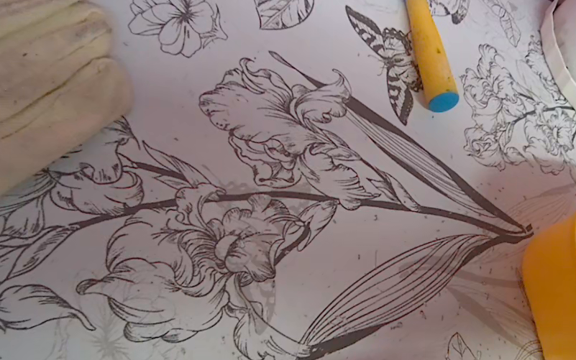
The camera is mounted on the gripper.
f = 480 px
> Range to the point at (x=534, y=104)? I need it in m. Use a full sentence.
From the lens, the point at (x=534, y=104) is about 0.447 meters away.
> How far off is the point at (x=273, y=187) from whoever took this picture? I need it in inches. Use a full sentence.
The distance from the camera to the point at (x=273, y=187) is 11.8 inches.
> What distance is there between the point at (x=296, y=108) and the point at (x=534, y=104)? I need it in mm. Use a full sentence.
The actual distance between the point at (x=296, y=108) and the point at (x=534, y=104) is close to 266 millimeters.
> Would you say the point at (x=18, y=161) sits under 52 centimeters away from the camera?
yes
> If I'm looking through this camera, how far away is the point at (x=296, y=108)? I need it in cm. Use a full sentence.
The point at (x=296, y=108) has a depth from the camera of 33.0 centimeters.
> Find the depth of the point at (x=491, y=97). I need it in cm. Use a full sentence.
The point at (x=491, y=97) has a depth from the camera of 42.1 centimeters.
